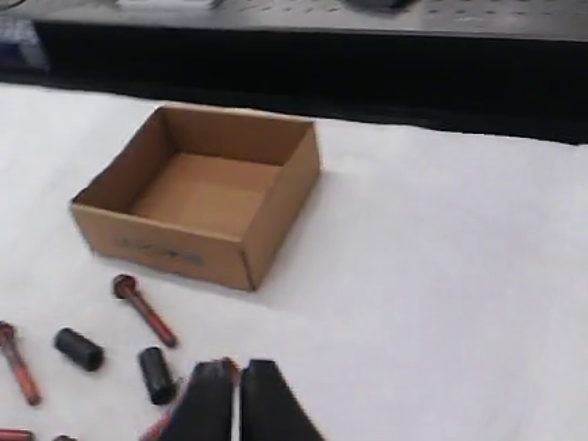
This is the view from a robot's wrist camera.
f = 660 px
If the photo were rotated a quarter turn counterclockwise, would the copper-headed bolt at (3, 333) end up nearer the top or bottom?
[A] top [B] bottom
=> [B] bottom
Dragging the box at (202, 198) to the left in the image: toward the centre or away from the centre?
[A] toward the centre [B] away from the centre
=> [B] away from the centre
Which edge of the photo, right or left, is the copper-headed bolt at (3, 333) nearer to?
[A] left [B] right
=> [A] left
To reach the box at (202, 198) from the image centre, should the gripper move towards or away from the image's left edge?
[A] away from [B] towards
=> [B] towards
